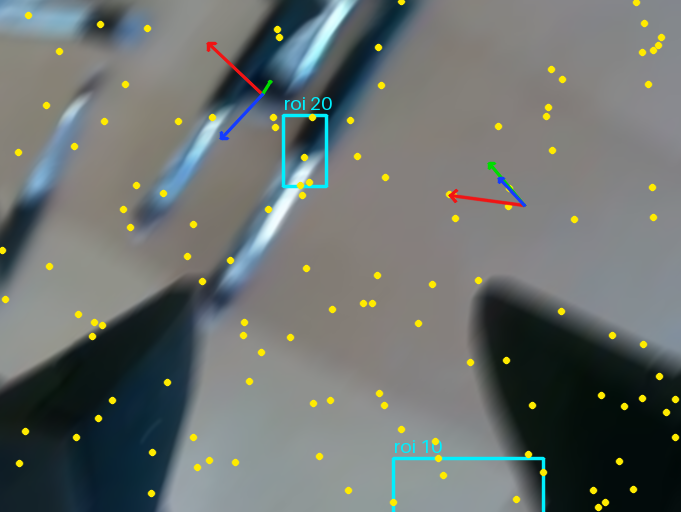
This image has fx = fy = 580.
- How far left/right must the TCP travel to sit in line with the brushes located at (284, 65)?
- 1.2 centimetres left
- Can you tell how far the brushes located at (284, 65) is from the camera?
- roughly 13.9 centimetres
